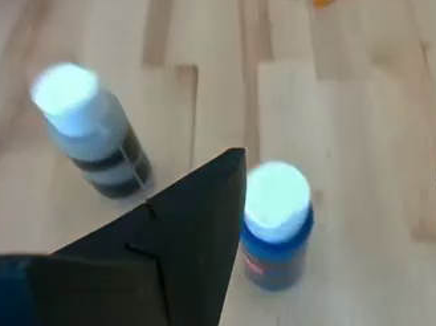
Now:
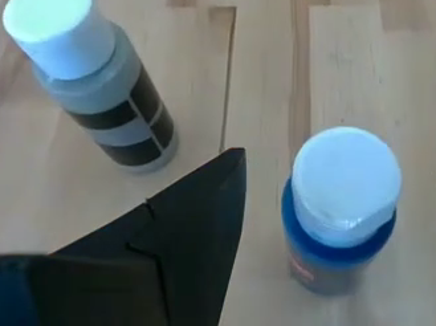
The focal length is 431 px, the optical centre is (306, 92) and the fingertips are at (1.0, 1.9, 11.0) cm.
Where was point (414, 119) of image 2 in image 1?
[341, 152]
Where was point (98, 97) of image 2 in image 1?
[98, 148]
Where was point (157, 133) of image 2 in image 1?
[139, 172]
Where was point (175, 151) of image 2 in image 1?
[152, 186]
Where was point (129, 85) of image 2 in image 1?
[120, 138]
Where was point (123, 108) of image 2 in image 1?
[116, 155]
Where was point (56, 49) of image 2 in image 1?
[69, 116]
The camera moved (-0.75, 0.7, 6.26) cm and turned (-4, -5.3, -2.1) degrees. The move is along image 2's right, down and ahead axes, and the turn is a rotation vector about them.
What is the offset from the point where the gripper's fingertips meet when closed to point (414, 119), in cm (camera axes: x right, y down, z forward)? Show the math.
Same point in image 1: (341, 152)
Lens distortion: small
Corrected for the turn = (341, 152) rotated by (4, 5.3, 2.1) degrees = (379, 124)
Disparity in x = 379 - 414 = -35 px
Pixels from centre = 379 - 306 = 73 px
Depth = (focal length * move right - pixels from centre * move ahead) / disparity = (431 * (-0.75) - 73 * 6.26) / (-35) = (-323.25 - 456.98) / (-35) = -780.23 / (-35) = 22.3 cm
Right of the camera = (x - centre x) * depth / focal length = (414 - 306) * 22.3 / 431 = 5.6 cm
Down from the camera = (y - centre y) * depth / focal length = (119 - 92) * 22.3 / 431 = 1.4 cm
Offset = (right, down, depth) - fingertips = (5.6, 1.4, 22.3) - (1.0, 1.9, 11.0) = (4.6, -0.5, 11.3) cm
If I closed now, would that point be between the fingertips? no
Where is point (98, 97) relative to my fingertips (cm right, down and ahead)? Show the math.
Same point in image 1: (98, 148)
Lens distortion: small
Corrected for the turn = (98, 148) rotated by (4, 5.3, 2.1) degrees = (145, 109)
Disparity in x = 145 - 98 = 47 px
Pixels from centre = 145 - 306 = -161 px
Depth = (focal length * move right - pixels from centre * move ahead) / disparity = (431 * (-0.75) - (-161) * 6.26) / 47 = (-323.25 - (-1007.86)) / 47 = 684.61 / 47 = 14.6 cm
Right of the camera = (x - centre x) * depth / focal length = (98 - 306) * 14.6 / 431 = -7.0 cm
Down from the camera = (y - centre y) * depth / focal length = (97 - 92) * 14.6 / 431 = 0.2 cm
Offset = (right, down, depth) - fingertips = (-7.0, 0.2, 14.6) - (1.0, 1.9, 11.0) = (-8.0, -1.7, 3.6) cm
If I closed now, would that point be between the fingertips? no
